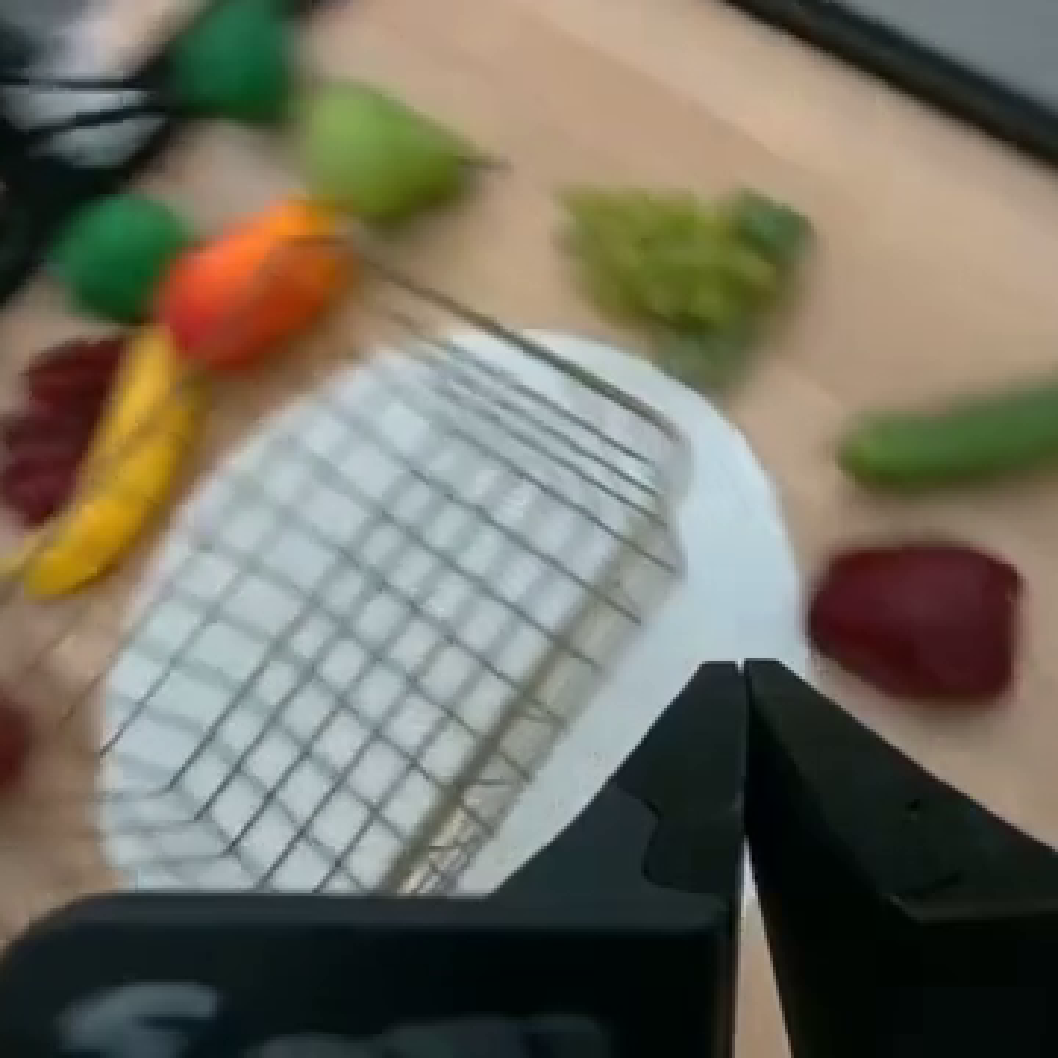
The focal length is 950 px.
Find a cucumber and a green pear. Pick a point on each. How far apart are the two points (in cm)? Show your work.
Cucumber: at (997, 436), depth ≈ 39.1 cm
Green pear: at (389, 163), depth ≈ 51.4 cm
Offset in the image plane ≈ 32.6 cm
Depth offset = 51.4 - 39.1 = 12.3 cm
Distance = √(offset in the image plane² + depth offset²) = √(32.6² + 12.3²) = 34.8 cm
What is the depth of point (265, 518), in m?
0.511
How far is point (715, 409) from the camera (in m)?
0.464
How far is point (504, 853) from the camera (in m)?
0.416
